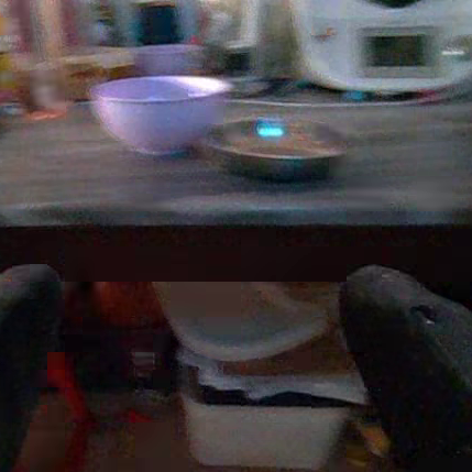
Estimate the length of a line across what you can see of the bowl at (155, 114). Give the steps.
Real size ≈ 12.6 cm
Opposite edges: (97, 114), (222, 114)
Size in pixels = 222 - 97 = 125 px
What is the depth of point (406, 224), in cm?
34.3
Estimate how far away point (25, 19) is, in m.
0.559
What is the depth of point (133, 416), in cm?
102.1
